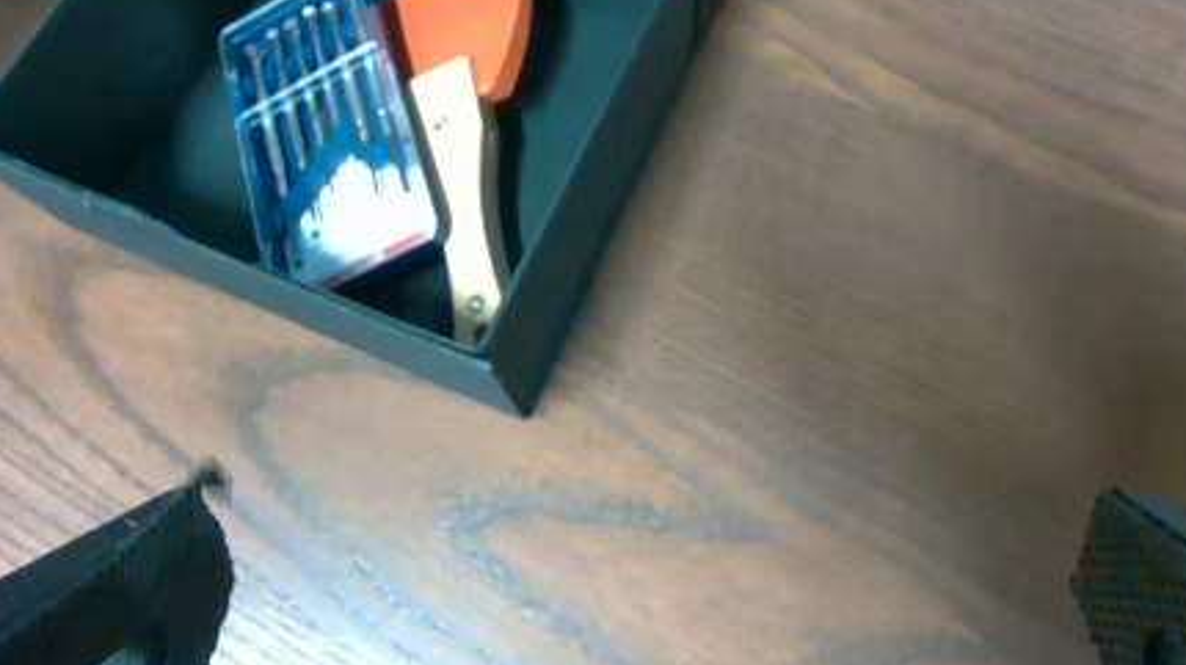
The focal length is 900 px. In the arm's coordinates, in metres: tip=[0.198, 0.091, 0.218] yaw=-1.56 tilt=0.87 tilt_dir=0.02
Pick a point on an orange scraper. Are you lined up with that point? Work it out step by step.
Orange scraper: pixel (467, 4)
Where the gripper would land, going straight down: (647, 632)
Offset right in the picture ≈ -0.076 m
Offset up in the picture ≈ 0.234 m
Picture right, in the arm's axes = (cos(yaw), sin(yaw)) = (cos(-1.56), sin(-1.56)) = (0.011, -1.000)
Picture up, in the arm's axes = (-sin(yaw), cos(yaw)) = (1.000, 0.011)
Move = offset right × picture right + offset up × picture up = -0.076 × (0.011, -1.000) + 0.234 × (1.000, 0.011) = (0.233, 0.079) m
Target = tip + move = (0.198, 0.091) + (0.233, 0.079) = (0.431, 0.170) m
Length of the move = √(0.233² + 0.079²) = 0.246 m
Lined up (within 0.02 m)? 0.246 ≥ 0.02, so no
